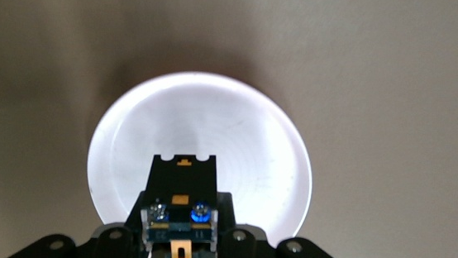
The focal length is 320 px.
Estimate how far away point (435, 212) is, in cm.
26.8
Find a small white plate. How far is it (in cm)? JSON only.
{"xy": [200, 114], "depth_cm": 26.2}
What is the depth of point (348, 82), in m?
0.250
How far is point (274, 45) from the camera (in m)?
0.249
